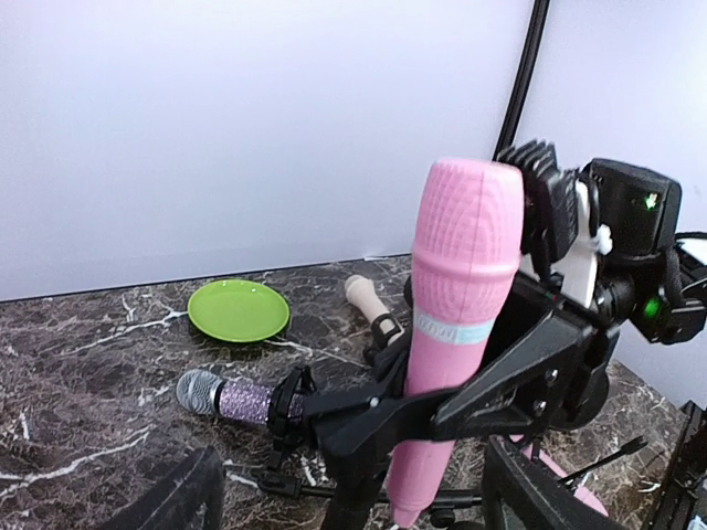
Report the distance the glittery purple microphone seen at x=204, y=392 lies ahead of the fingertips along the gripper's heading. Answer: 21.1 centimetres
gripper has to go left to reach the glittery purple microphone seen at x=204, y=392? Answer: yes
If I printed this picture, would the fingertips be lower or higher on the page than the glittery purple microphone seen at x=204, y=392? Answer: lower
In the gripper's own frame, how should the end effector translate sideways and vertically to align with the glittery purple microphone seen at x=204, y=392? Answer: 14.7 centimetres to the left; 17.6 centimetres down
